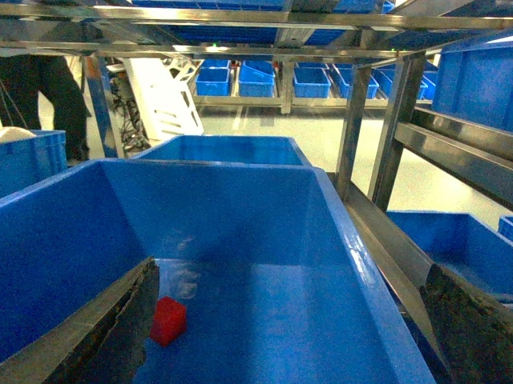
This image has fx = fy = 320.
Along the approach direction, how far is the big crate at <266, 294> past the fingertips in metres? About 0.258 metres.
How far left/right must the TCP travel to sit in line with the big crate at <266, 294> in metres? Left: 0.009 metres.
